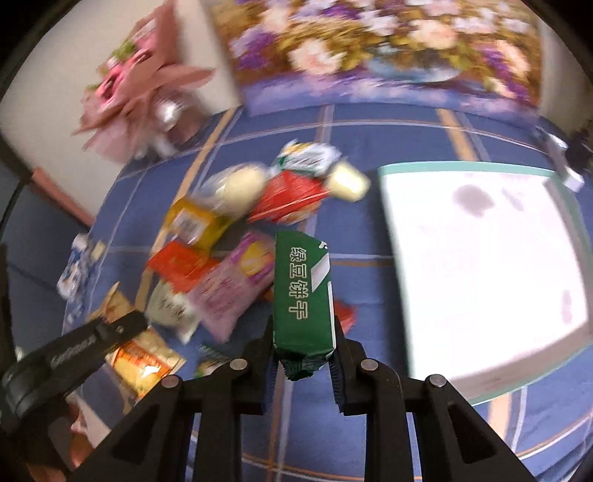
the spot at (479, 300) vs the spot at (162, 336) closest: the spot at (479, 300)
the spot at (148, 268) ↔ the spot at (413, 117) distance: 18 in
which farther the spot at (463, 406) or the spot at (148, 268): the spot at (148, 268)
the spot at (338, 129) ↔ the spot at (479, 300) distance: 11 in
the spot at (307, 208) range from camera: 8 in
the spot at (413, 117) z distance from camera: 11 in
